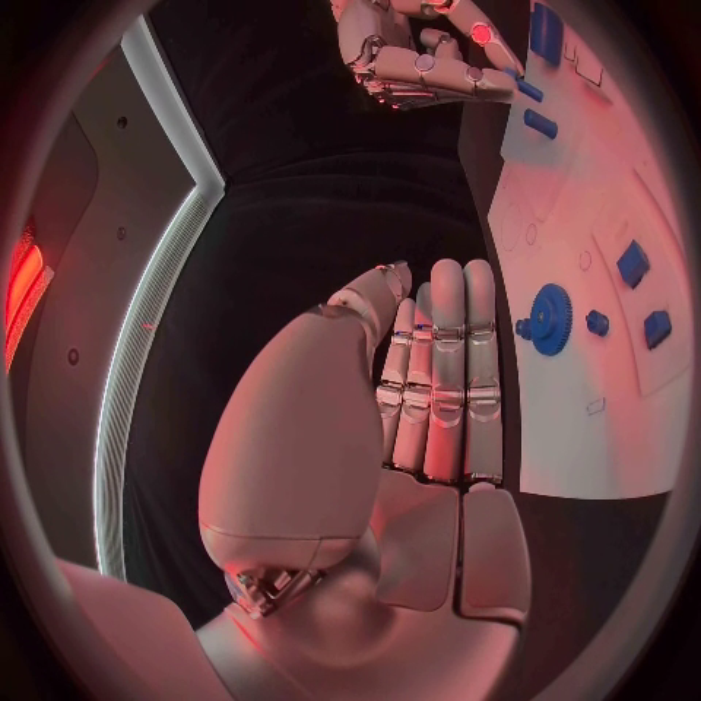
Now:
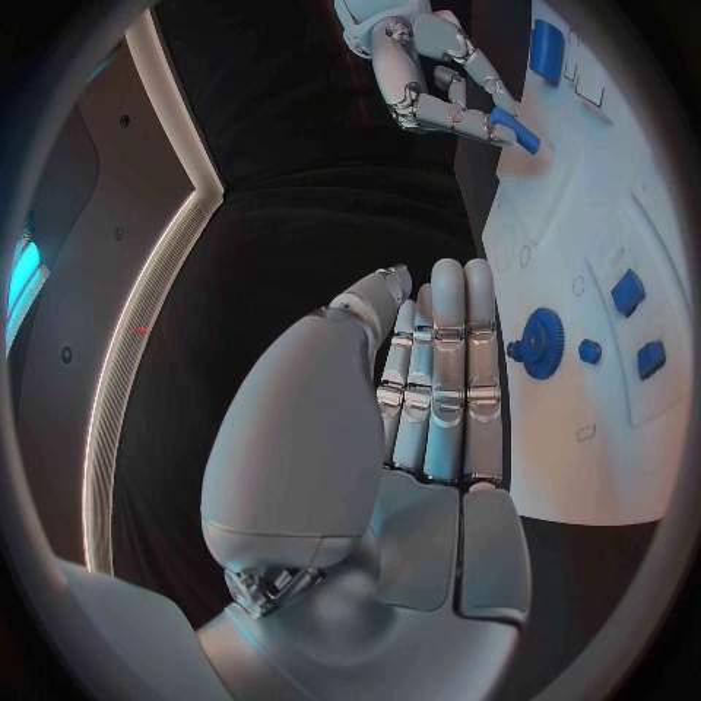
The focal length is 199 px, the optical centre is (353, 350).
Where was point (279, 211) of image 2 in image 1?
[282, 200]
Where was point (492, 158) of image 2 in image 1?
[496, 138]
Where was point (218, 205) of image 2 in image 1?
[220, 198]
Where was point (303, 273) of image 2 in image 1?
[307, 261]
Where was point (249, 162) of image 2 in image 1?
[249, 154]
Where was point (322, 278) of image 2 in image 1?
[327, 265]
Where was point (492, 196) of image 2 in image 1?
[497, 177]
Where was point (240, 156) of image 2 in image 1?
[240, 149]
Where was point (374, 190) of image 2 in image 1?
[377, 176]
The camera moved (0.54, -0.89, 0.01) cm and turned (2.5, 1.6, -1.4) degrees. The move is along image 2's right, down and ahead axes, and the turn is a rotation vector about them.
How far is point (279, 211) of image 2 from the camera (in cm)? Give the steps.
Match in image 1: (282, 200)
Lens distortion: too large to triangulate
Depth ≈ 86.9 cm
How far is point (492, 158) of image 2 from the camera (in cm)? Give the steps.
Match in image 1: (496, 138)
Lens distortion: too large to triangulate
Depth ≈ 24.5 cm
